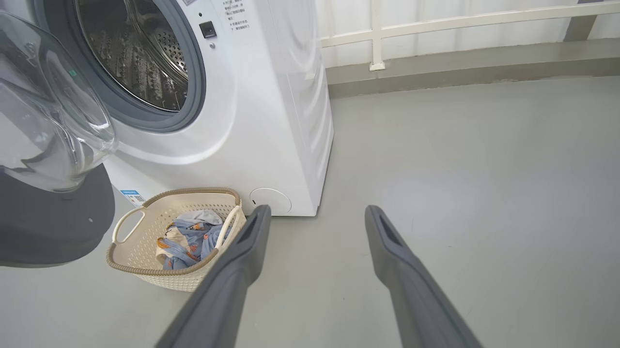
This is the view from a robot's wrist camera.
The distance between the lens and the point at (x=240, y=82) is 0.388m.
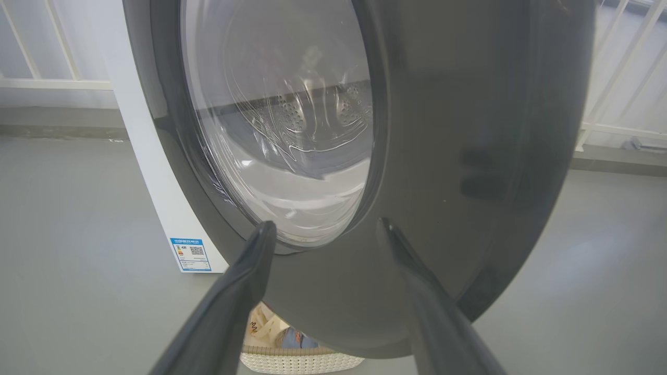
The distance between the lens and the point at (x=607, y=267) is 0.731m.
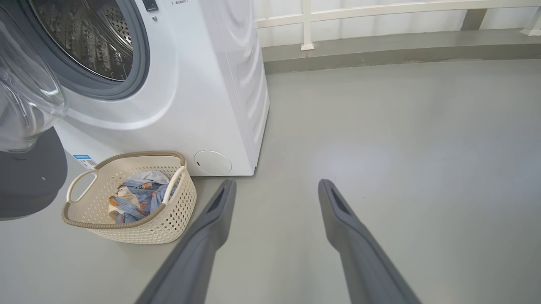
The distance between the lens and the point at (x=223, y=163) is 0.573m.
